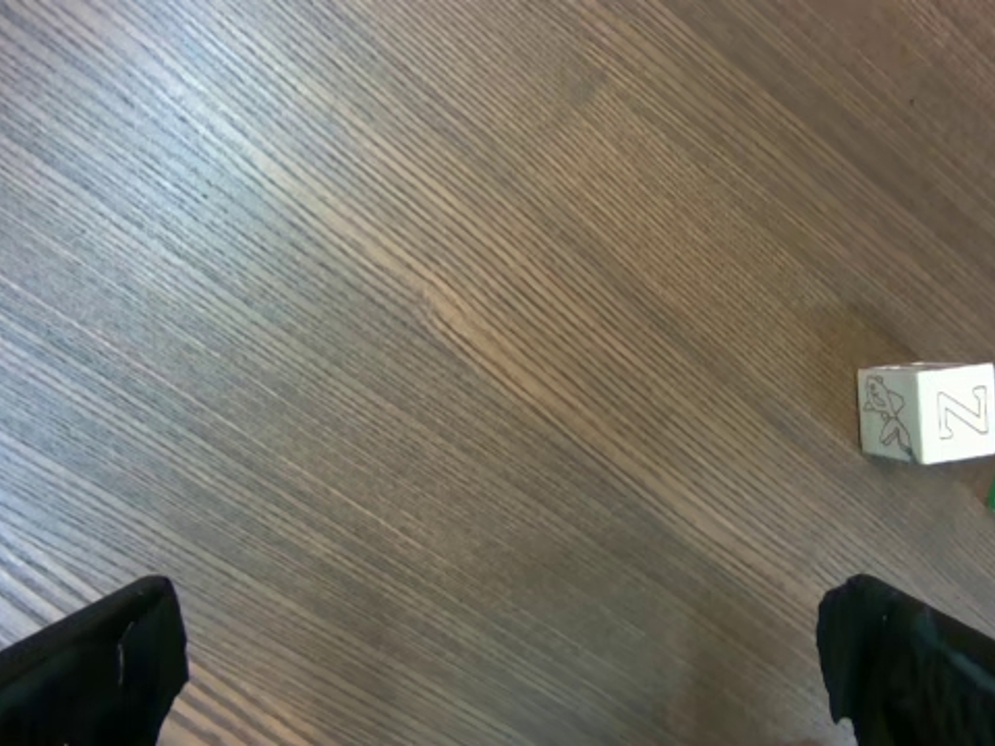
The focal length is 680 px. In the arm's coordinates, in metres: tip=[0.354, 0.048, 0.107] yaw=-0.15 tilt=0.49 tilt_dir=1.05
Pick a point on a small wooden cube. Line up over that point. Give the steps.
Small wooden cube: at (923, 400)
Going straight down, the gripper lands at: (440, 479)
Gap right in the image ≈ 0.149 m
Gap up in the image ≈ 0.027 m
Image right, in the arm's axes = (cos(yaw), sin(yaw)) = (cos(-0.15), sin(-0.15)) = (0.989, -0.149)
Image up, in the arm's axes = (-sin(yaw), cos(yaw)) = (0.149, 0.989)
Move = gap right * image right + gap up * image up = 0.149 * (0.989, -0.149) + 0.027 * (0.149, 0.989) = (0.151, 0.005) m
New position = tip + move = (0.354, 0.048) + (0.151, 0.005) = (0.505, 0.053) m
Length of the move = sqrt(0.151^2 + 0.005^2) = 0.151 m
Already lined up (within 0.02 m)? 0.151 >= 0.02, so no
